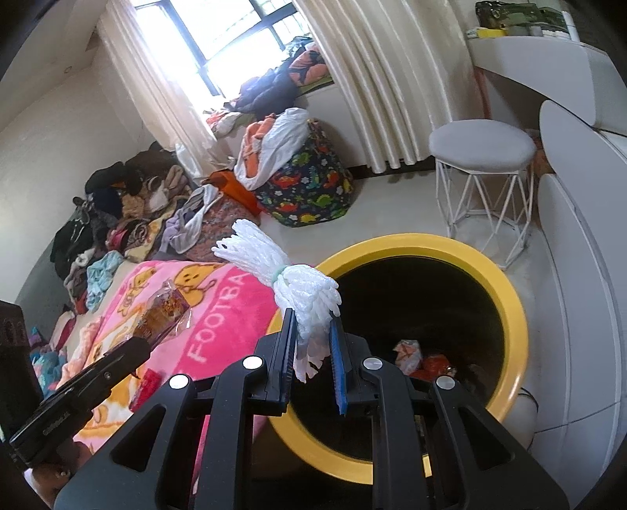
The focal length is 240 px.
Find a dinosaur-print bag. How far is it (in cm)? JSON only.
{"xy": [312, 188], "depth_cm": 115.8}
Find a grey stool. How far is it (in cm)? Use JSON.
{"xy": [480, 147], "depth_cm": 47.8}
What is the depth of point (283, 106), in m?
1.189
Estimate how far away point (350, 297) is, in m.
0.324
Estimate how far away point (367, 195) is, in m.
1.332
